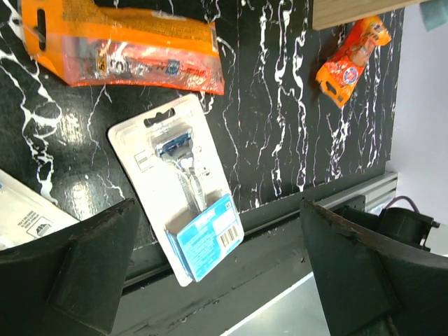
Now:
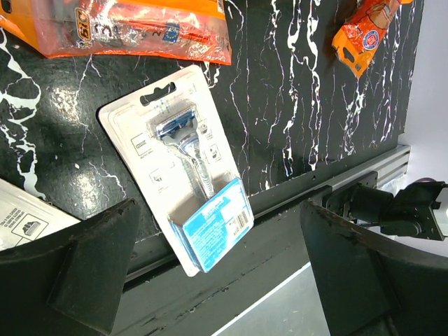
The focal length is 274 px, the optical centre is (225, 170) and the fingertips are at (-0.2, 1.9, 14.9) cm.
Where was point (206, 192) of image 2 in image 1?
[200, 206]
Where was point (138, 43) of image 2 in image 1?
[144, 75]
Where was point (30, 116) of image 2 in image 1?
[51, 133]
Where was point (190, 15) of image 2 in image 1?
[189, 54]
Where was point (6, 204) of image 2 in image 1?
[25, 207]
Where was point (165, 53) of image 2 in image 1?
[167, 84]
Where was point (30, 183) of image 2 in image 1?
[46, 190]
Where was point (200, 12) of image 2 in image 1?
[197, 52]
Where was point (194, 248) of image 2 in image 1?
[187, 257]
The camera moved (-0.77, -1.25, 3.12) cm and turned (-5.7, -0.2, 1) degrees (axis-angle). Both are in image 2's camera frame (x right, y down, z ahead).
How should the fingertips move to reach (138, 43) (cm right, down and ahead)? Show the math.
In image 1: (144, 75)
Lens distortion: small
Without the rotation = (144, 75) rotated by (5.7, 0.2, -1) degrees = (140, 45)
Disparity in x = 140 - 138 = 2 px, too small to triangulate
Depth ≈ 19.6 cm
Right of the camera = (x - centre x) * depth / focal length = (138 - 225) * 19.6 / 274 = -6.2 cm
Down from the camera = (y - centre y) * depth / focal length = (43 - 170) * 19.6 / 274 = -9.1 cm
Offset = (right, down, depth) - fingertips = (-6.2, -9.1, 19.6) - (-0.2, 1.9, 14.9) = (-6.0, -11.0, 4.7) cm
Between the fingers? no
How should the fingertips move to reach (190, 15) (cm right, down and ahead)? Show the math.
In image 1: (189, 54)
Lens distortion: small
Without the rotation = (189, 54) rotated by (5.7, 0.2, -1) degrees = (186, 21)
Disparity in y = 21 - 15 = 6 px, too small to triangulate
Depth ≈ 20.6 cm
Right of the camera ≈ -2.6 cm
Down from the camera ≈ -11.8 cm
Offset = (right, down, depth) - fingertips = (-2.6, -11.8, 20.6) - (-0.2, 1.9, 14.9) = (-2.4, -13.7, 5.7) cm
Between the fingers? no
